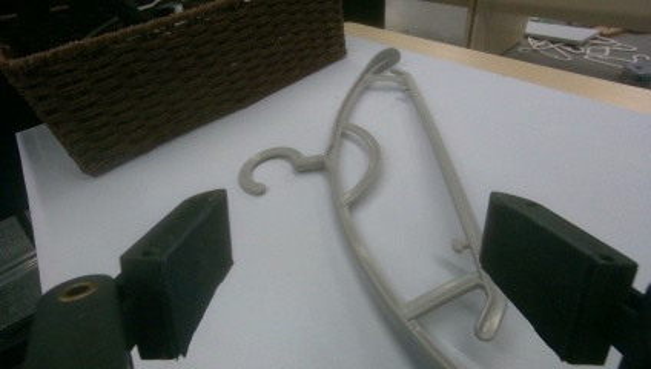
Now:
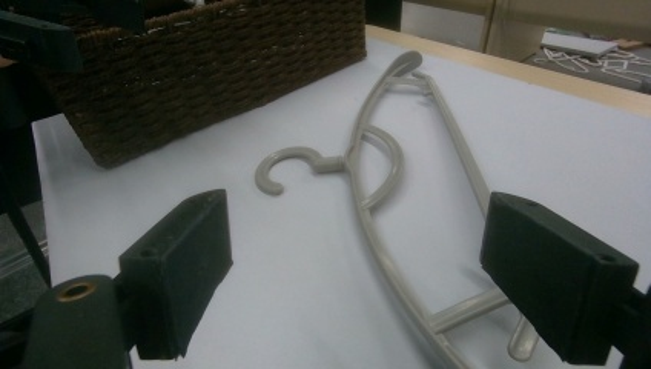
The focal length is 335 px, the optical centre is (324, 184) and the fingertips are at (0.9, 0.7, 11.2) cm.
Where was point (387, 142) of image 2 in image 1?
[366, 139]
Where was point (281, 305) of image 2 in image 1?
[267, 302]
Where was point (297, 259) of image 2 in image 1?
[279, 256]
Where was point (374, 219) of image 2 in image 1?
[352, 214]
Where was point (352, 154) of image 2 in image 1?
[331, 152]
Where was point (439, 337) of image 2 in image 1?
[412, 323]
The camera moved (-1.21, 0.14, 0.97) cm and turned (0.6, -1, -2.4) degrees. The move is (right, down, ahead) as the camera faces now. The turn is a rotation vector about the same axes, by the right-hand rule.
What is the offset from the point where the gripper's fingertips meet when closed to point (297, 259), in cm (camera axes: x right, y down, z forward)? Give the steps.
Match in image 1: (279, 256)
Lens distortion: small
With the camera's turn undone = (279, 256) rotated by (-0.6, 1, 2.4) degrees = (282, 258)
Parallax in x = 282 - 297 = -15 px
Pixels from centre = 282 - 324 = -42 px
Depth = (focal length * move right - pixels from centre * move ahead) / parallax = (335 * (-1.21) - (-42) * 0.97) / (-15) = (-405.35 - (-40.74)) / (-15) = -364.61 / (-15) = 24.3 cm
Right of the camera = (x - centre x) * depth / focal length = (297 - 324) * 24.3 / 335 = -2.0 cm
Down from the camera = (y - centre y) * depth / focal length = (259 - 184) * 24.3 / 335 = 5.4 cm
Offset = (right, down, depth) - fingertips = (-2.0, 5.4, 24.3) - (0.9, 0.7, 11.2) = (-2.9, 4.7, 13.1) cm
Between the fingers? no
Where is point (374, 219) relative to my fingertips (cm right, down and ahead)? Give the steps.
Match in image 1: (352, 214)
Lens distortion: small
With the camera's turn undone = (352, 214) rotated by (-0.6, 1, 2.4) degrees = (357, 219)
Parallax in x = 357 - 374 = -17 px
Pixels from centre = 357 - 324 = 33 px
Depth = (focal length * move right - pixels from centre * move ahead) / parallax = (335 * (-1.21) - 33 * 0.97) / (-17) = (-405.35 - 32.01) / (-17) = -437.36 / (-17) = 25.7 cm
Right of the camera = (x - centre x) * depth / focal length = (374 - 324) * 25.7 / 335 = 3.8 cm
Down from the camera = (y - centre y) * depth / focal length = (219 - 184) * 25.7 / 335 = 2.7 cm
Offset = (right, down, depth) - fingertips = (3.8, 2.7, 25.7) - (0.9, 0.7, 11.2) = (2.9, 2.0, 14.5) cm
Between the fingers? no
